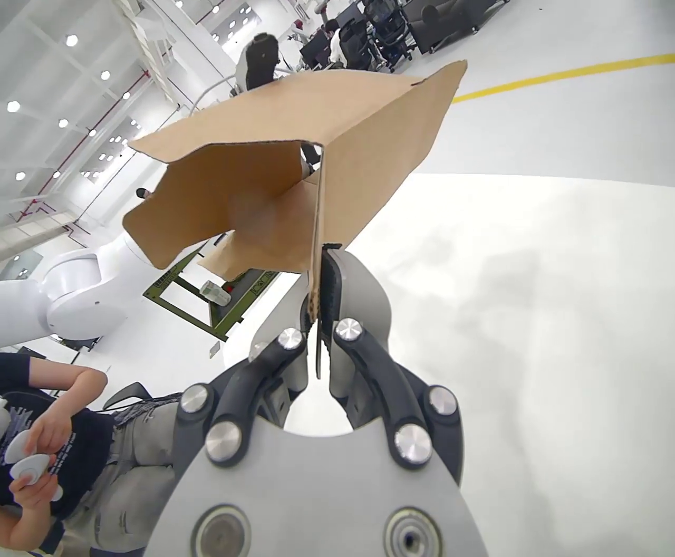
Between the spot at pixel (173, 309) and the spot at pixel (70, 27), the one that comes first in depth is the spot at pixel (173, 309).
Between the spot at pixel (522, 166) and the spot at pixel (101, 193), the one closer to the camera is the spot at pixel (522, 166).
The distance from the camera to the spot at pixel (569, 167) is 972 mm.
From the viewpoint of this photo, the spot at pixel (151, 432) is 706 mm away.
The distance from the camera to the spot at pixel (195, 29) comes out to 3875 mm.
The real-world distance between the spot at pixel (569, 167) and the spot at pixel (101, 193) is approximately 7135 mm.
